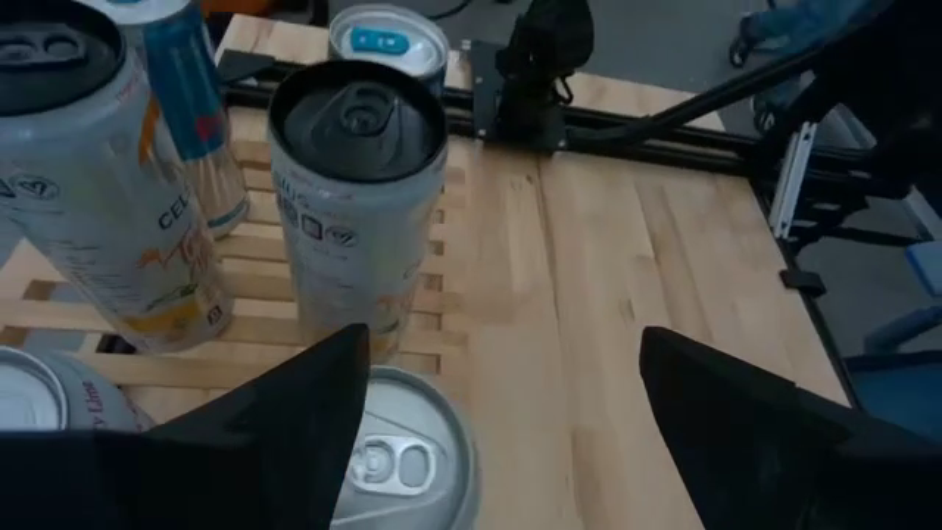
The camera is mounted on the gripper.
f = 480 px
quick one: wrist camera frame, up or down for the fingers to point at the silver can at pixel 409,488 down
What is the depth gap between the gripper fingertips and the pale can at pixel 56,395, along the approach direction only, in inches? 0.3
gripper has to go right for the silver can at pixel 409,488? no
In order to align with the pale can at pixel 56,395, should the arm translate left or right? left
